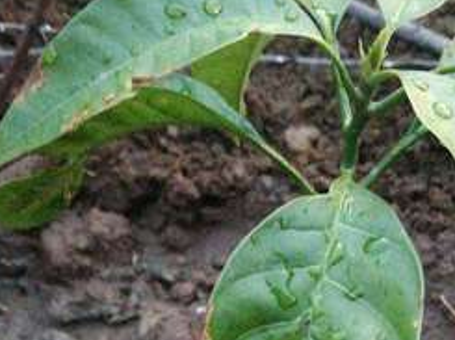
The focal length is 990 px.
the depth at the green leaf located at [140, 49]?
[a] 11.6 centimeters
[b] 33.5 centimeters
[c] 16.5 centimeters
[d] 23.5 centimeters
b
Estimate the camera's range to the green stem located at [353, 134].
[a] 9.9 centimeters
[b] 38.5 centimeters
[c] 5.0 centimeters
[d] 19.5 centimeters
b
The green stem located at [353, 134] is how far from the green leaf located at [140, 49]?
[a] 9.3 centimeters
[b] 13.2 centimeters
a
Give me the depth of pixel [292, 294].
[a] 21.5 centimeters
[b] 33.7 centimeters
b
If I'm looking through this camera, how far away is pixel [93, 90]?
[a] 32.8 centimeters
[b] 15.1 centimeters
a
Kindly provide the distance between pixel [292, 294] and pixel [93, 90].
[a] 15.7 centimeters
[b] 9.5 centimeters
b
Estimate how far from the lens pixel [169, 56] is.
[a] 113.0 centimeters
[b] 33.1 centimeters
[c] 17.9 centimeters
[d] 61.1 centimeters
b
Distance of pixel [195, 99] from the lens?
[a] 6.5 centimeters
[b] 11.6 centimeters
[c] 20.7 centimeters
[d] 36.7 centimeters
d
